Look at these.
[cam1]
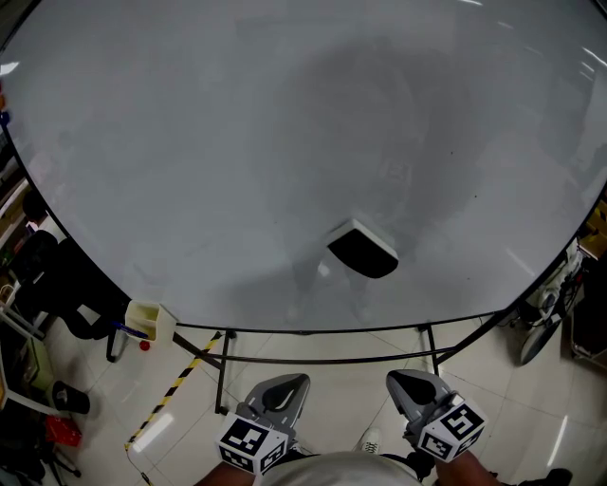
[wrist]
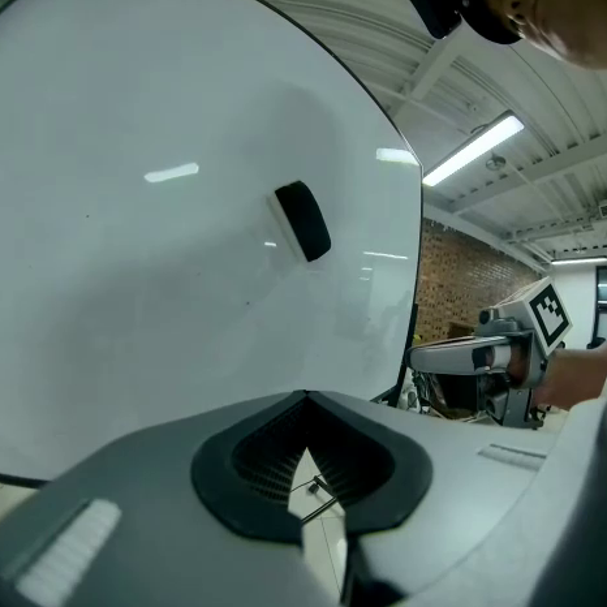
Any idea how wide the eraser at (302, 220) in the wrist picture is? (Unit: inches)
~2.5 inches.

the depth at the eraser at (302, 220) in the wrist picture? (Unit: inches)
~10.5 inches.

